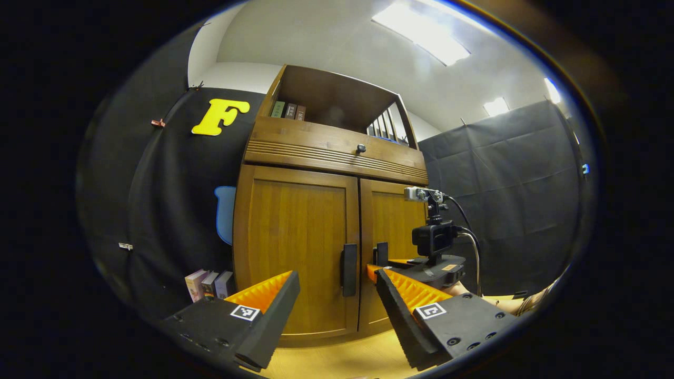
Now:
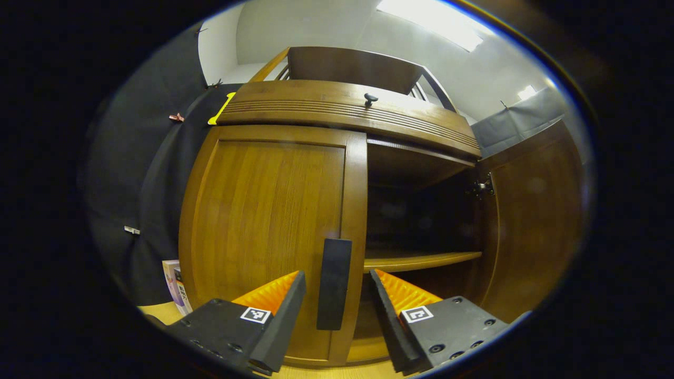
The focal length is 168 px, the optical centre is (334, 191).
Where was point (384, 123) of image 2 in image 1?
[370, 169]
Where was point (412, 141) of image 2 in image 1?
[387, 181]
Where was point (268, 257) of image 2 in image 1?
[307, 259]
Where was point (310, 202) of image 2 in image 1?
[329, 225]
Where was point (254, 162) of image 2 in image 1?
[289, 200]
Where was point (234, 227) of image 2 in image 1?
[282, 244]
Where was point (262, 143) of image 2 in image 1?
[292, 185]
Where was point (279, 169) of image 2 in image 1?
[307, 204]
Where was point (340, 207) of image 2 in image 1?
[345, 226]
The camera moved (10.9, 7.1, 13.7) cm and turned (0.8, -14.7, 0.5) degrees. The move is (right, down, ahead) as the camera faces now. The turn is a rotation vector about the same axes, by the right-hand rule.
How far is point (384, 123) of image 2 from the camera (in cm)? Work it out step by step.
Same point in image 1: (370, 169)
Lens distortion: too large to triangulate
Depth by eye: about 25.7 cm
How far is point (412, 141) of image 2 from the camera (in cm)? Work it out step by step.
Same point in image 1: (387, 181)
Lens distortion: too large to triangulate
Depth by eye: about 27.0 cm
